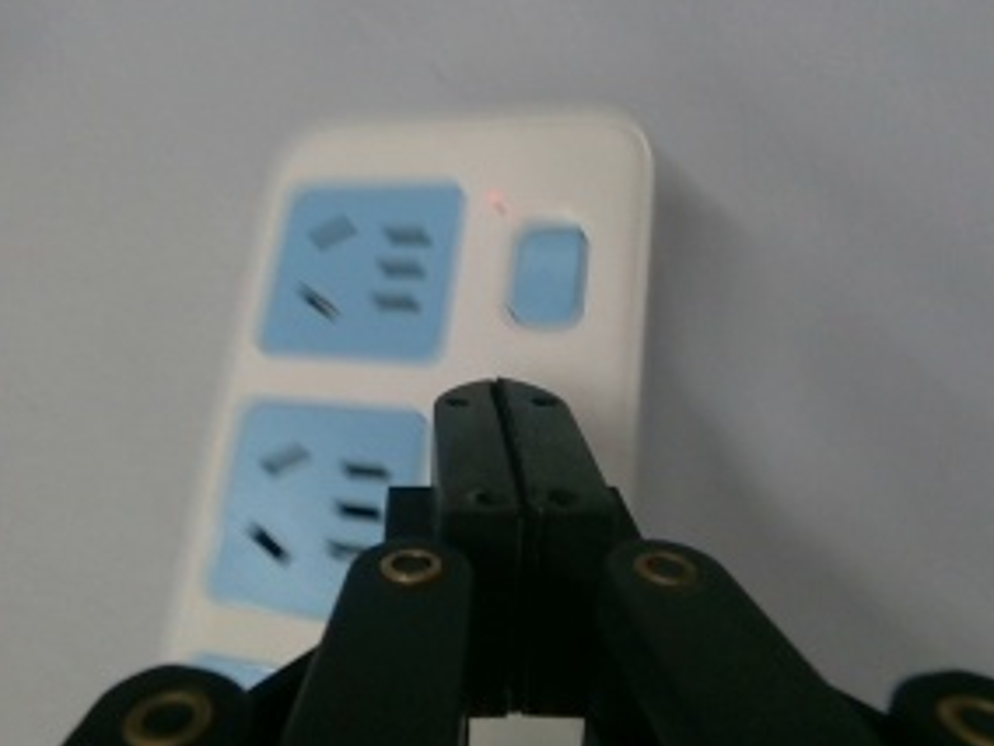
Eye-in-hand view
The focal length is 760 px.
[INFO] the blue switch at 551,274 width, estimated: 12 mm
